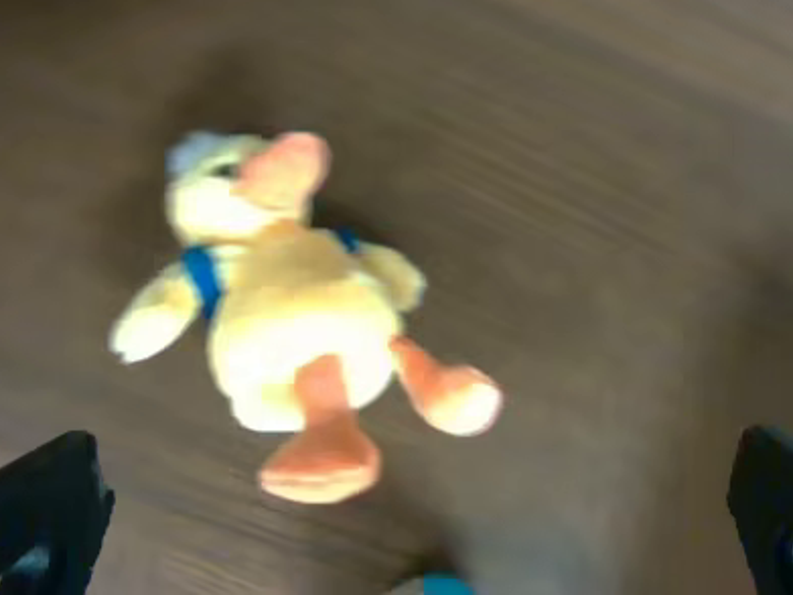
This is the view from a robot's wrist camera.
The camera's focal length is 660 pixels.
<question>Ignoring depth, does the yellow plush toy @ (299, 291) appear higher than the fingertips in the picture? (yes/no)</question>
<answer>Yes.</answer>
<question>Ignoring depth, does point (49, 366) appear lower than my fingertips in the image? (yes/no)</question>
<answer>No.</answer>
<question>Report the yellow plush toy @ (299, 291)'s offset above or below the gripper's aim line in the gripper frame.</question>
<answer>39 millimetres down.</answer>
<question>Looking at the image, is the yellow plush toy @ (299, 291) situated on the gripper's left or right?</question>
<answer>Left.</answer>
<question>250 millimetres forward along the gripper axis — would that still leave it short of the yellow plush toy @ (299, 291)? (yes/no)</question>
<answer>No.</answer>
